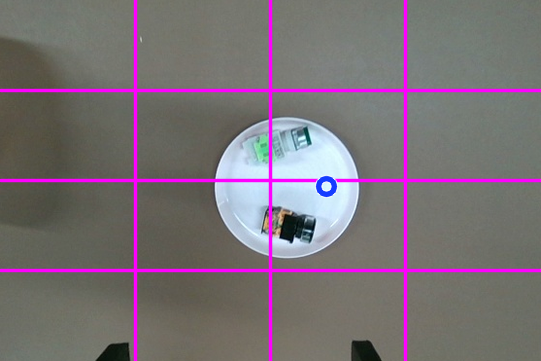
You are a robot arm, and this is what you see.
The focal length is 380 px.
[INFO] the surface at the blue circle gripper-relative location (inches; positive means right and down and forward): [+3.6, -2.2, +12.8]
